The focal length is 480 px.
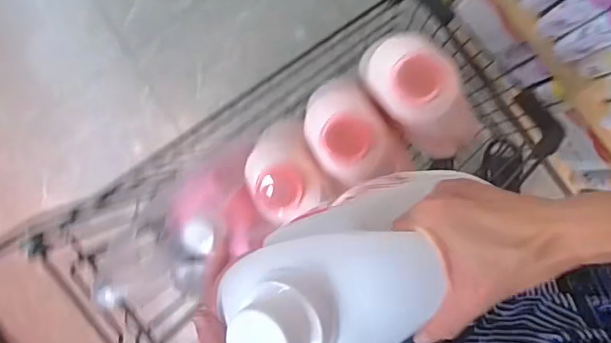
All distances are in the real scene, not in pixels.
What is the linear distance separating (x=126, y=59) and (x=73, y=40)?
193 mm

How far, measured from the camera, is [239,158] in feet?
2.468

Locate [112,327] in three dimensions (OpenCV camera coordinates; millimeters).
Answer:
(-238, 192, 585)

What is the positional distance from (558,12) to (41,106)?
54.61 inches

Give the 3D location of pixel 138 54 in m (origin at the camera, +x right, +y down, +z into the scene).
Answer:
(-0.504, -0.354, 1.418)

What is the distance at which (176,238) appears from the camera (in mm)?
652

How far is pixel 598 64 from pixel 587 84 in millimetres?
45

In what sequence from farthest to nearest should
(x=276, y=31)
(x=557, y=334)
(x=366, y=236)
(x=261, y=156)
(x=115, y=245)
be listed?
(x=276, y=31), (x=261, y=156), (x=115, y=245), (x=557, y=334), (x=366, y=236)

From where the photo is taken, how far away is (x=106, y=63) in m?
1.431

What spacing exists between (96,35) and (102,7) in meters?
0.086

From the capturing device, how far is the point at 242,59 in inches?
53.74

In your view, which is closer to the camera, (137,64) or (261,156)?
(261,156)

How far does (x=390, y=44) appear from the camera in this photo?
0.627 meters

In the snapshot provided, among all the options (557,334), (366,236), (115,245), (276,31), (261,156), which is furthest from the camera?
(276,31)

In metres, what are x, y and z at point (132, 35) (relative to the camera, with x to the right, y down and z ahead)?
(-0.522, -0.410, 1.414)

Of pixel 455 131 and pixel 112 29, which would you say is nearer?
pixel 455 131

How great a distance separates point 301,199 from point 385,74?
0.201 m

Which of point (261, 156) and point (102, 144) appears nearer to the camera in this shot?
point (261, 156)

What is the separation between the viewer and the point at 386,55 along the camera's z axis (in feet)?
2.065

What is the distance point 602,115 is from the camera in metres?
0.910

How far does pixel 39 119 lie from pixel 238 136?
3.118 ft

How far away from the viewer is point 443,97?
2.082 ft

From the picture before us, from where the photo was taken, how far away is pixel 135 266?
646mm
